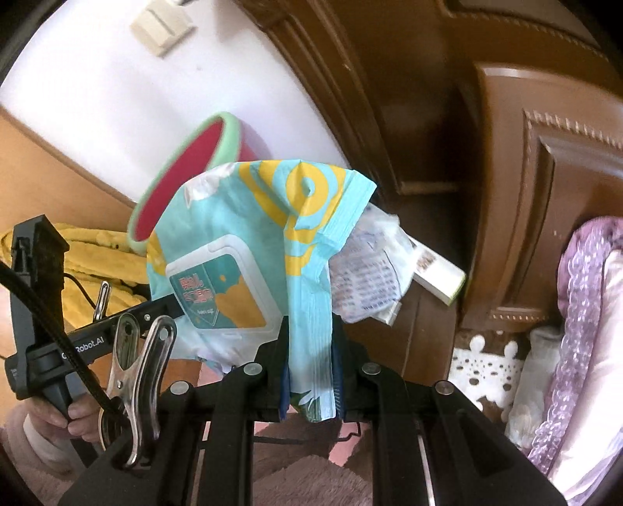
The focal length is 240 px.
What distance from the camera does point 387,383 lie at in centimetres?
6.7

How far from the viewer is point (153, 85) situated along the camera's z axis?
0.912 feet

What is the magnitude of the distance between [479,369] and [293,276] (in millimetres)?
375

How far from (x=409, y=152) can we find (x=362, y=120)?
0.295 ft

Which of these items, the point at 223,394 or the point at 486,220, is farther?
the point at 486,220

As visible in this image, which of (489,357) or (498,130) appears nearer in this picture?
(498,130)

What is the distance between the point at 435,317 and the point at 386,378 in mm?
283

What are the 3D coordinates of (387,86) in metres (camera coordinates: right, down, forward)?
(0.088, -0.203, 0.218)

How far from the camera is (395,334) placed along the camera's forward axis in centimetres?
32.1

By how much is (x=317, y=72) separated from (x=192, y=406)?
30.9 centimetres

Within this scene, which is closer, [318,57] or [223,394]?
[223,394]

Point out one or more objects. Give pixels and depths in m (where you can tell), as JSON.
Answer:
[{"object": "small white box", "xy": [436, 273], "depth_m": 0.282}, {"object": "crumpled white wrapper", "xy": [366, 280]}, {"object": "pack", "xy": [273, 249]}]

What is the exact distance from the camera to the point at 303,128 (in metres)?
0.360

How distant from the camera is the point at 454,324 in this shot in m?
0.287

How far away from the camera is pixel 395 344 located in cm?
31.5

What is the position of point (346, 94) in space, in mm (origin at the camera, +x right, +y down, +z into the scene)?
(42, -200, 239)

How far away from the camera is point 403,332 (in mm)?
317

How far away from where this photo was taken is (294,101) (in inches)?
12.09
